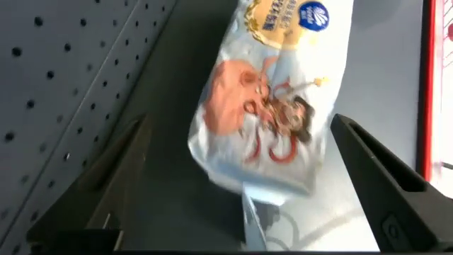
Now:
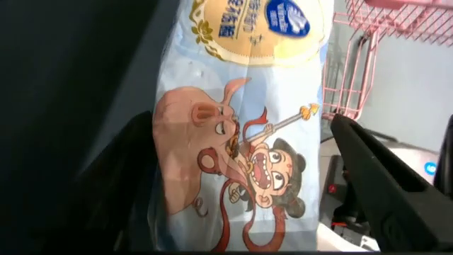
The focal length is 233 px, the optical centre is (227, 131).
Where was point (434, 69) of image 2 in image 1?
out of view
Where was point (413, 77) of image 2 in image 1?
out of view
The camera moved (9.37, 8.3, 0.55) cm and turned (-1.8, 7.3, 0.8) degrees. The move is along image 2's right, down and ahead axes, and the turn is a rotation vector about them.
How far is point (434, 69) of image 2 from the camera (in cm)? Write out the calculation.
In image 1: out of view, so can't triangulate
Estimated depth ≈ 108.3 cm
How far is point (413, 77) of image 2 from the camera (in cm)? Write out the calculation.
In image 1: out of view, so can't triangulate
Estimated depth ≈ 108.3 cm
